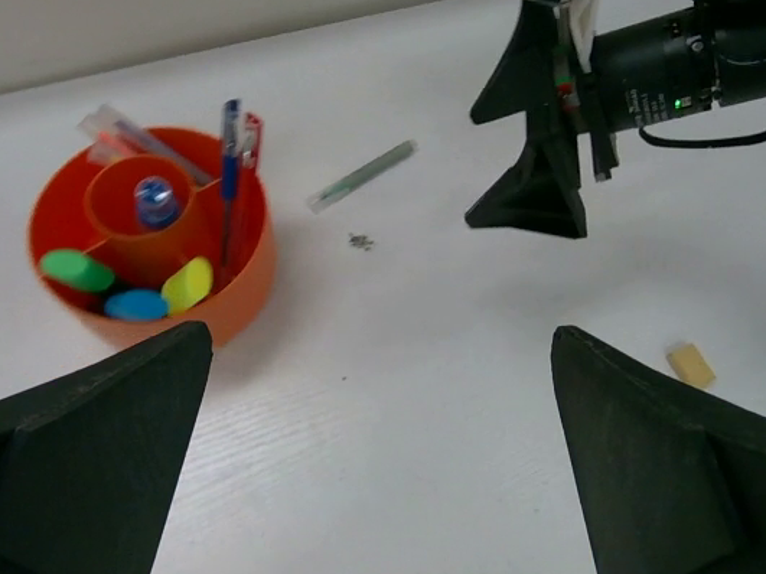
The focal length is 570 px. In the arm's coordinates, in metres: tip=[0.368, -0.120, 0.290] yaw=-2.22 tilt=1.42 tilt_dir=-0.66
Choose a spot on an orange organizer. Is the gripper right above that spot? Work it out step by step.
Orange organizer: at (152, 293)
Spot straight below the gripper: (348, 495)
Offset right in the image ≈ -0.117 m
Offset up in the image ≈ 0.085 m
Image right, in the arm's axes = (cos(yaw), sin(yaw)) = (cos(-2.22), sin(-2.22)) = (-0.605, -0.797)
Image up, in the arm's axes = (-sin(yaw), cos(yaw)) = (0.797, -0.605)
Move = offset right × image right + offset up × image up = -0.117 × (-0.605, -0.797) + 0.085 × (0.797, -0.605) = (0.139, 0.042) m
Goal = tip + move = (0.368, -0.120) + (0.139, 0.042) = (0.507, -0.078) m
Length of the move = √(0.139² + 0.042²) = 0.145 m
Lined up (within 0.02 m)? 0.145 ≥ 0.02, so no
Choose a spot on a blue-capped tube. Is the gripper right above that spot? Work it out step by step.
Blue-capped tube: at (153, 198)
Spot straight below the gripper: (348, 495)
Offset right in the image ≈ -0.119 m
Offset up in the image ≈ 0.128 m
Image right, in the arm's axes = (cos(yaw), sin(yaw)) = (cos(-2.22), sin(-2.22)) = (-0.605, -0.797)
Image up, in the arm's axes = (-sin(yaw), cos(yaw)) = (0.797, -0.605)
Move = offset right × image right + offset up × image up = -0.119 × (-0.605, -0.797) + 0.128 × (0.797, -0.605) = (0.174, 0.017) m
Goal = tip + move = (0.368, -0.120) + (0.174, 0.017) = (0.542, -0.103) m
Length of the move = √(0.174² + 0.017²) = 0.175 m
Lined up (within 0.02 m)? 0.175 ≥ 0.02, so no
